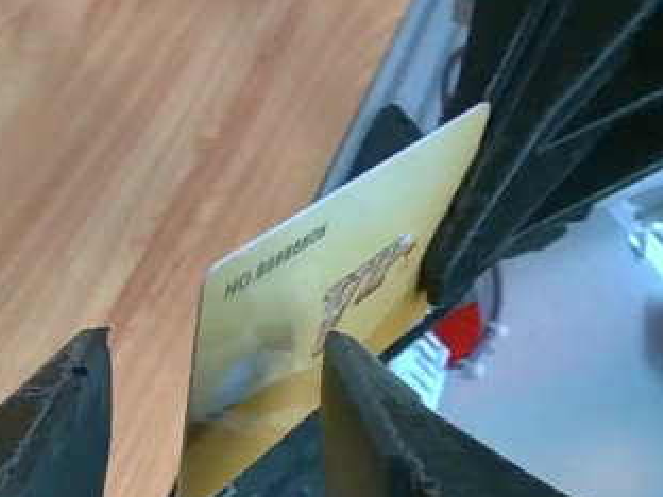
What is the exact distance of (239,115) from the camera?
51.9 cm

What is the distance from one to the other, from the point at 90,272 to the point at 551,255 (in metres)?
0.42

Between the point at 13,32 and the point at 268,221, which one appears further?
the point at 268,221

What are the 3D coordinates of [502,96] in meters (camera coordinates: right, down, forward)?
(0.034, -0.031, 0.191)

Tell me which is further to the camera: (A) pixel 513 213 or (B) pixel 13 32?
(B) pixel 13 32

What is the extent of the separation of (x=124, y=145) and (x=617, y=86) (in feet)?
0.96

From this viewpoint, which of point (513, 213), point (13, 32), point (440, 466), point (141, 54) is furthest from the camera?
point (141, 54)

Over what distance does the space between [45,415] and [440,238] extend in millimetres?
107

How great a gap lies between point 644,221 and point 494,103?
2.283ft

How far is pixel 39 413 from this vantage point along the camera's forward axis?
102 millimetres

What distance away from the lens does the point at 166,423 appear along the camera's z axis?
16.21 inches

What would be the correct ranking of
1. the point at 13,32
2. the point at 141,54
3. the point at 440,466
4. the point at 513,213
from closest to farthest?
the point at 440,466 → the point at 513,213 → the point at 13,32 → the point at 141,54

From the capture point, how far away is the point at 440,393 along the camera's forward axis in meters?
0.56

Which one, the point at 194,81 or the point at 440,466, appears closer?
the point at 440,466

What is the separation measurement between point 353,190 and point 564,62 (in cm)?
6.0

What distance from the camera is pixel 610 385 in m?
0.72

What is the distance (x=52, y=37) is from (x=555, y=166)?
30.8cm

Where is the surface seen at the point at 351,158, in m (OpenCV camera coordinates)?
(0.011, -0.057, 0.581)

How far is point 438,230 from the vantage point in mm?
191

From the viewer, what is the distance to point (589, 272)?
0.76 meters

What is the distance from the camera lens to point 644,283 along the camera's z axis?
824 mm

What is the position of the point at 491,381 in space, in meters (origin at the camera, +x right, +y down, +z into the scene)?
(0.101, 0.085, 0.607)

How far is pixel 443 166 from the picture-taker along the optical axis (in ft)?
0.58
